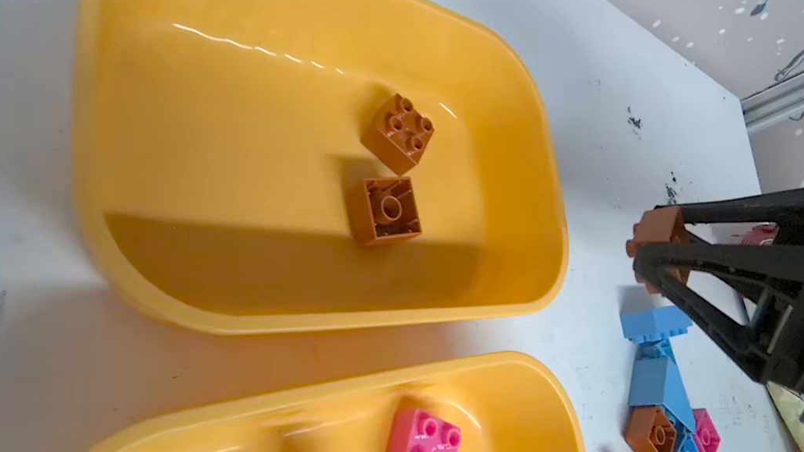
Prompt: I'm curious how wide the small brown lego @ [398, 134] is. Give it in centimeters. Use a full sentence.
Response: The width across the small brown lego @ [398, 134] works out to 3.5 centimetres.

